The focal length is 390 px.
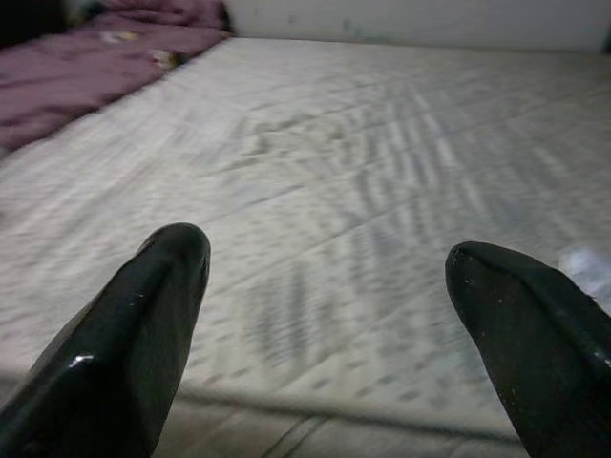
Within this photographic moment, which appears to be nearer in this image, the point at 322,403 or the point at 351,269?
the point at 322,403

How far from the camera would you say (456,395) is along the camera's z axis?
24.6 cm

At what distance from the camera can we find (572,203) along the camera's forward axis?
457 mm

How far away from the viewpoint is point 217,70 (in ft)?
3.102

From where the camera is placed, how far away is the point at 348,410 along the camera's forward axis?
9.41 inches

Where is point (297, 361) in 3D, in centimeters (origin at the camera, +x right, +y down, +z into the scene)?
(-0.7, 9.0, 26.5)

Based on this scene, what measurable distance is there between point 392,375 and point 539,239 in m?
0.242

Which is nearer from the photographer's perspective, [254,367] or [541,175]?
[254,367]

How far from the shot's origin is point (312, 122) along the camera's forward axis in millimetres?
655

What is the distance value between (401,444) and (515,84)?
3.127 feet

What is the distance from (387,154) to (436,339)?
33.3cm

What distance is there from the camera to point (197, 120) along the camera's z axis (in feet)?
2.148

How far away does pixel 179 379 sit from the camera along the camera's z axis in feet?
0.278

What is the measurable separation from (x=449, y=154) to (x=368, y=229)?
0.812ft

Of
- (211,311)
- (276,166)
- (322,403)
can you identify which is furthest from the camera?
(276,166)

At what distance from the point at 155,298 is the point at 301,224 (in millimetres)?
336

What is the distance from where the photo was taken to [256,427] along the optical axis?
23.5 cm

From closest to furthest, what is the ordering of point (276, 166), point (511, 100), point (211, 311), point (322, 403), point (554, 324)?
1. point (554, 324)
2. point (322, 403)
3. point (211, 311)
4. point (276, 166)
5. point (511, 100)

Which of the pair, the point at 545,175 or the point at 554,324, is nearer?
the point at 554,324

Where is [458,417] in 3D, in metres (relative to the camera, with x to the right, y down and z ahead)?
(0.092, 0.115, 0.236)

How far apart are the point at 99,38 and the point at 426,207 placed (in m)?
1.084

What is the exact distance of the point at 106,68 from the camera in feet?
2.798

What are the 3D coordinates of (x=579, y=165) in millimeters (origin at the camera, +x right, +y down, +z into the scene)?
(389, -92, 552)
